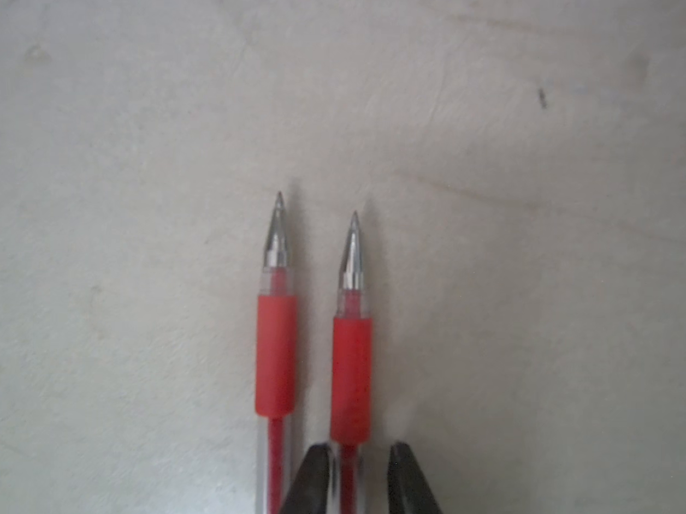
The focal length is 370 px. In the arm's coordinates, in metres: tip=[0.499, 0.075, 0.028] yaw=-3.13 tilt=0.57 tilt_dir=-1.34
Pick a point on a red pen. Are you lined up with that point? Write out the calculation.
Red pen: pixel (275, 311)
Where the gripper would land: (356, 466)
Error right in the image ≈ -0.020 m
Error up in the image ≈ 0.038 m
Image right, in the arm's axes = (cos(yaw), sin(yaw)) = (cos(-3.13), sin(-3.13)) = (-1.000, -0.012)
Image up, in the arm's axes = (-sin(yaw), cos(yaw)) = (0.012, -1.000)
Move = error right × image right + error up × image up = -0.020 × (-1.000, -0.012) + 0.038 × (0.012, -1.000) = (0.020, -0.038) m
New position = tip + move = (0.499, 0.075) + (0.020, -0.038) = (0.519, 0.037) m
Length of the move = √(0.020² + (-0.038)²) = 0.043 m
Lined up (within 0.02 m)? 0.043 ≥ 0.02, so no
